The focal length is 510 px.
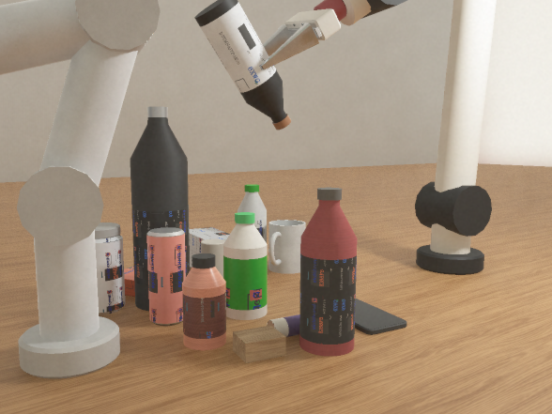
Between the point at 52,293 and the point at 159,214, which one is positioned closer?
the point at 52,293

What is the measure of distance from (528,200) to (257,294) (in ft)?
6.04

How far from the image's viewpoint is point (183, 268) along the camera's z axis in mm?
716

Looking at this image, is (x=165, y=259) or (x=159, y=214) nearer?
(x=165, y=259)

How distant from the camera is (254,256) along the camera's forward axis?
73.1 centimetres

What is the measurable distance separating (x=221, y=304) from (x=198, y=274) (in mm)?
48

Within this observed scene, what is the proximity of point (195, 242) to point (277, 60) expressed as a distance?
1.323 ft

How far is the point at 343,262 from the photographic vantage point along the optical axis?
606 mm

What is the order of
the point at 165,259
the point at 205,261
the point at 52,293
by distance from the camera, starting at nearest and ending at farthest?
the point at 52,293
the point at 205,261
the point at 165,259

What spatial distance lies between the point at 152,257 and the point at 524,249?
3.065 ft

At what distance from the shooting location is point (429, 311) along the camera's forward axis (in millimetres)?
786

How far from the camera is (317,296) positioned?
0.61m

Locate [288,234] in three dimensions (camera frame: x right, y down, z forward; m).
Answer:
(0.024, 0.053, 0.986)

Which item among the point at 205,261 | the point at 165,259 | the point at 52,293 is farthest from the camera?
the point at 165,259

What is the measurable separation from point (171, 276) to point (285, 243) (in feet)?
1.09

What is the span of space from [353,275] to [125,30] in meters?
0.38

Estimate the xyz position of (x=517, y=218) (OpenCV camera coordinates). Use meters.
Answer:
(0.801, 0.038, 1.712)

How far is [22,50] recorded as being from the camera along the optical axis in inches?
20.29

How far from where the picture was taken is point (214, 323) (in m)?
0.63

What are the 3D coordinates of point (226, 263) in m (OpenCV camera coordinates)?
(-0.073, 0.083, 0.741)

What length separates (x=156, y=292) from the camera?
0.70 meters

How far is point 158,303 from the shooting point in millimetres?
705
